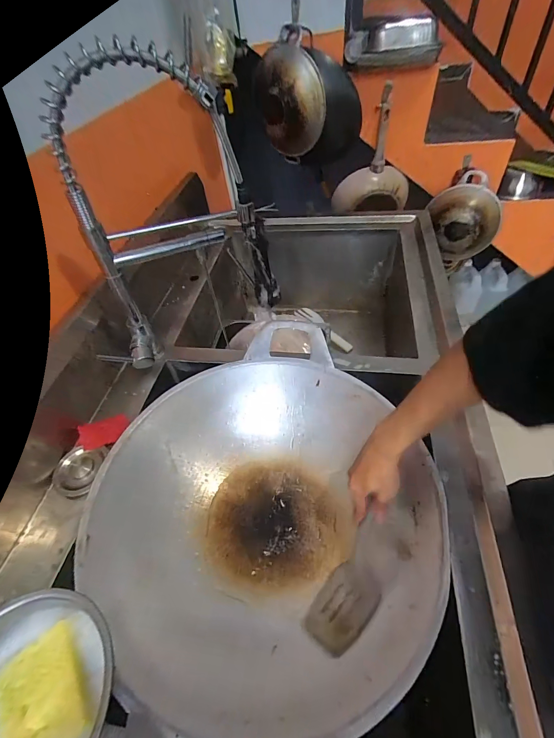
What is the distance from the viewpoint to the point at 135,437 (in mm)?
575

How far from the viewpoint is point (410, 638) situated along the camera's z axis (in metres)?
0.38

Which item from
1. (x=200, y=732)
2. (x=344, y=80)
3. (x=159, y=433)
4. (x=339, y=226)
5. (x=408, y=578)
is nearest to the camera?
(x=200, y=732)

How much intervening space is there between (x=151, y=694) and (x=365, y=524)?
334mm

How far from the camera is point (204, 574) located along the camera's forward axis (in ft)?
1.71

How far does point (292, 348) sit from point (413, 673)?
2.037 ft

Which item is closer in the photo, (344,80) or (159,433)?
(159,433)

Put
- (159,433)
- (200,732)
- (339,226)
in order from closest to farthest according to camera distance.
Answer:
(200,732) < (159,433) < (339,226)

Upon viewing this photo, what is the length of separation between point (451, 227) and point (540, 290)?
1087 millimetres

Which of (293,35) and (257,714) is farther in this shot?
(293,35)

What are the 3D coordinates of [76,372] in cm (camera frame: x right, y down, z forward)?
(-35.3, 0.6, 57.9)

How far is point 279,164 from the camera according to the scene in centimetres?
139.5

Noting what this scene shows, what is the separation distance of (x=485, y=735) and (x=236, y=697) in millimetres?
253

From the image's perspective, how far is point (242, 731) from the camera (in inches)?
13.44

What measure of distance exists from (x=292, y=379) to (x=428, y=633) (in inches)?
16.30

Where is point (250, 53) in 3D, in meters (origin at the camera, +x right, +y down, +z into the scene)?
(-0.088, -1.042, 1.085)

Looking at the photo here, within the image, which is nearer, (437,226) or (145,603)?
(145,603)

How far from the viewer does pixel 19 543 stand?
478 millimetres

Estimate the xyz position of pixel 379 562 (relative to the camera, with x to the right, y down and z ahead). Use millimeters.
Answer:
(147, 277, 471)

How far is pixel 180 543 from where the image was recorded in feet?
1.78

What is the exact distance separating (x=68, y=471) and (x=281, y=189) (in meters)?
1.50

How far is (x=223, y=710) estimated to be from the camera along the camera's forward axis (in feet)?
1.18

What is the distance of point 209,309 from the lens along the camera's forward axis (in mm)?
955
